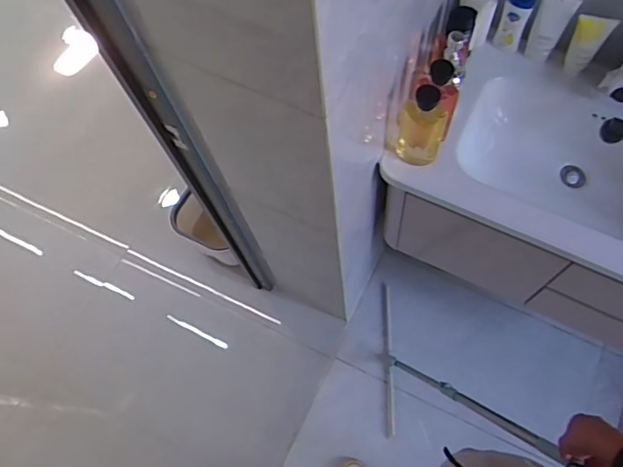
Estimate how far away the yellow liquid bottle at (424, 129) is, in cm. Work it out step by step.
Edge pixels: (433, 84), (411, 165)
True size ≈ 16.5 cm
Size in pixels = sqrt((433 - 411)^2 + (165 - 84)^2) = 84 px
Focal length ≈ 510 px
Distance from the camera = focal length * true size / size in pixels = 510 * 16.5 / 84 = 100.2 cm
